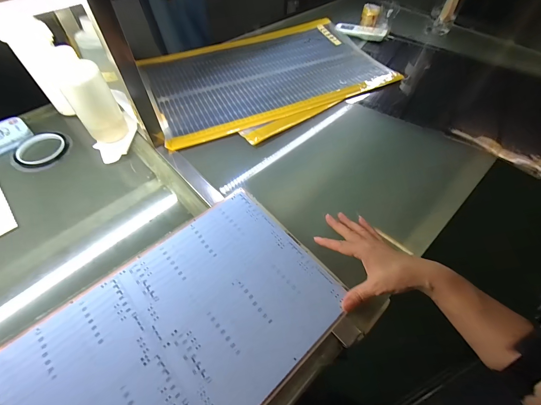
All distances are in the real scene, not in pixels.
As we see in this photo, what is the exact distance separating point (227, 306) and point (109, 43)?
0.413m

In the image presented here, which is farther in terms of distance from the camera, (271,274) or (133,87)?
(133,87)

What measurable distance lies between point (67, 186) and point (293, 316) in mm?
466

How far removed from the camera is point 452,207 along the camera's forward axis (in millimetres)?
482

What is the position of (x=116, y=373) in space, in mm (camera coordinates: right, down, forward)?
(-189, 210, 322)

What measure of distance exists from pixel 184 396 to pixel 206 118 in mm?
518

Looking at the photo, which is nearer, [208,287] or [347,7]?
[208,287]

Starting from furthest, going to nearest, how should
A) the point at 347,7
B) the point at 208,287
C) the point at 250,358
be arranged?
the point at 347,7, the point at 208,287, the point at 250,358

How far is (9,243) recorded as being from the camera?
40.4 cm

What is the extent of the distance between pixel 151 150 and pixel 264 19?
2.316 meters

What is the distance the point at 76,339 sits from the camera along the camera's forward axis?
33.9cm

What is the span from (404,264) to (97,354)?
408mm

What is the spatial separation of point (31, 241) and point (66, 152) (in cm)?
20.2

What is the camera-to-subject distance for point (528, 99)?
649 mm

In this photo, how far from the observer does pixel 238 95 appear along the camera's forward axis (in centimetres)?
66.4

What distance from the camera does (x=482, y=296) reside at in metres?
0.305

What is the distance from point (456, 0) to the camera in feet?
2.738

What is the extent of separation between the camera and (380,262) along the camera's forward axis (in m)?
0.355

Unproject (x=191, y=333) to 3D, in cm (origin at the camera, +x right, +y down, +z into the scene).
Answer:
(-10.4, 17.3, 34.7)

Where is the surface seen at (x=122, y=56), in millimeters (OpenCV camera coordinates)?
(-225, -223, 400)

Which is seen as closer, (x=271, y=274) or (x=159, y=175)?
(x=271, y=274)

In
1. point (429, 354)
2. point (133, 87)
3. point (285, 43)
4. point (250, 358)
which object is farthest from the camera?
point (285, 43)

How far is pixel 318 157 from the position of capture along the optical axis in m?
0.657
